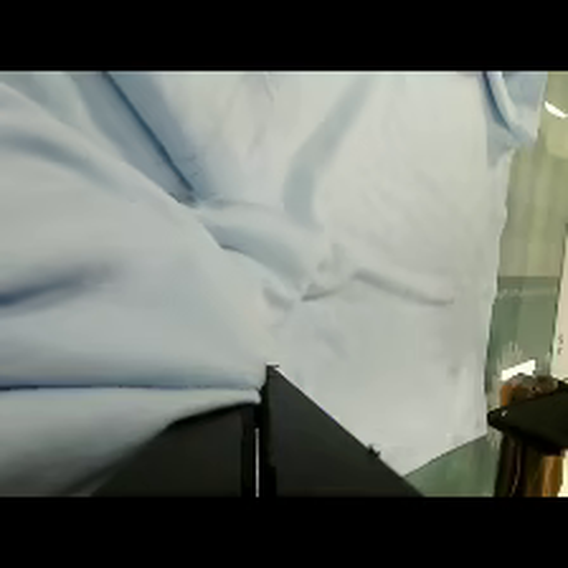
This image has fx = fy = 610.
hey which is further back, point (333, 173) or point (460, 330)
point (460, 330)
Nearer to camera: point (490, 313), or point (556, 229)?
point (490, 313)
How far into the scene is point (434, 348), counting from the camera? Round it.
18 inches
